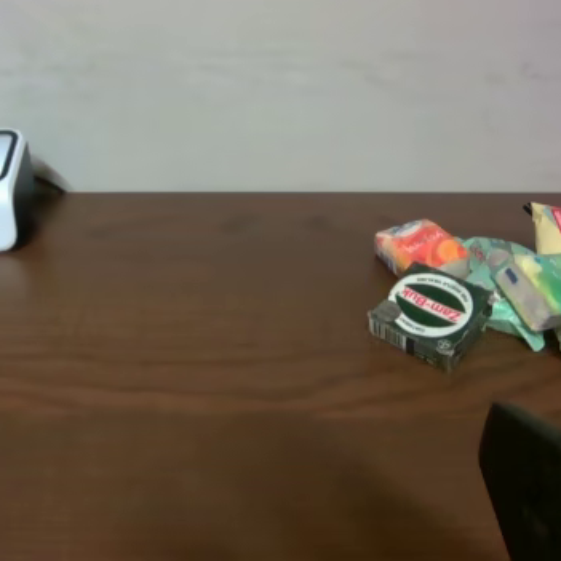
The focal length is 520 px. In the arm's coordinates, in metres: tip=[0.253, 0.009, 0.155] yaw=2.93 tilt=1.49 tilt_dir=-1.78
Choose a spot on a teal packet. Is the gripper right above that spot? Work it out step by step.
Teal packet: at (493, 251)
Spot straight below the gripper: below the picture
Error right in the picture ≈ 0.229 m
Error up in the picture ≈ 0.315 m
Picture right, in the arm's axes = (cos(yaw), sin(yaw)) = (cos(2.93), sin(2.93)) = (-0.978, 0.210)
Picture up, in the arm's axes = (-sin(yaw), cos(yaw)) = (-0.210, -0.978)
Move = error right × picture right + error up × picture up = 0.229 × (-0.978, 0.210) + 0.315 × (-0.210, -0.978) = (-0.290, -0.260) m
Goal = tip + move = (0.253, 0.009) + (-0.290, -0.260) = (-0.037, -0.251) m
Length of the move = √((-0.290)² + (-0.260)²) = 0.389 m
Lined up (within 0.02 m)? 0.389 ≥ 0.02, so no
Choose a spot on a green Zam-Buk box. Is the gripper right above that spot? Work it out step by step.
Green Zam-Buk box: at (432, 314)
Spot straight below the gripper: below the picture
Error right in the picture ≈ 0.151 m
Error up in the picture ≈ 0.234 m
Picture right, in the arm's axes = (cos(yaw), sin(yaw)) = (cos(2.93), sin(2.93)) = (-0.978, 0.210)
Picture up, in the arm's axes = (-sin(yaw), cos(yaw)) = (-0.210, -0.978)
Move = error right × picture right + error up × picture up = 0.151 × (-0.978, 0.210) + 0.234 × (-0.210, -0.978) = (-0.197, -0.197) m
Goal = tip + move = (0.253, 0.009) + (-0.197, -0.197) = (0.056, -0.188) m
Length of the move = √((-0.197)² + (-0.197)²) = 0.279 m
Lined up (within 0.02 m)? 0.279 ≥ 0.02, so no
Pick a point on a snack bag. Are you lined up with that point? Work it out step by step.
Snack bag: at (414, 242)
Spot straight below the gripper: below the picture
Error right in the picture ≈ 0.169 m
Error up in the picture ≈ 0.331 m
Picture right, in the arm's axes = (cos(yaw), sin(yaw)) = (cos(2.93), sin(2.93)) = (-0.978, 0.210)
Picture up, in the arm's axes = (-sin(yaw), cos(yaw)) = (-0.210, -0.978)
Move = error right × picture right + error up × picture up = 0.169 × (-0.978, 0.210) + 0.331 × (-0.210, -0.978) = (-0.235, -0.288) m
Goal = tip + move = (0.253, 0.009) + (-0.235, -0.288) = (0.018, -0.279) m
Length of the move = √((-0.235)² + (-0.288)²) = 0.372 m
Lined up (within 0.02 m)? 0.372 ≥ 0.02, so no
